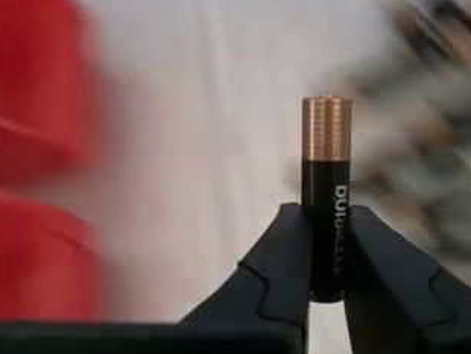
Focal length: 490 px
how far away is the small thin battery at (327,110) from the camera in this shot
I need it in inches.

3.9 inches

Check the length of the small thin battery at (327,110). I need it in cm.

4.0 centimeters

